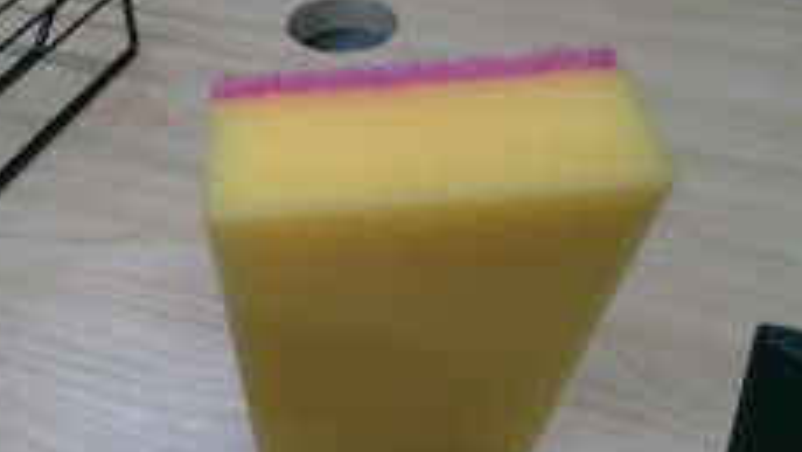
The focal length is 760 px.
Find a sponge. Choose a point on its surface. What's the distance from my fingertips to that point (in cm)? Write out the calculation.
Where the fingertips would meet: pixel (353, 366), depth ≈ 11.2 cm
Sponge: pixel (436, 190), depth ≈ 11.2 cm
Ahead = object depth − fingertip depth = 11.2 − 11.2 = 0.0 cm
Right of the fingertips ≈ 1.2 cm
Down from the fingertips ≈ -2.6 cm
Straight-line distance = √(ahead² + right² + down²) = √(0.0² + 1.2² + (-2.6)²) = 2.9 cm
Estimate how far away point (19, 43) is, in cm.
34.6
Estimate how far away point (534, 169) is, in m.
0.11
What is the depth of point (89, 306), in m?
0.24
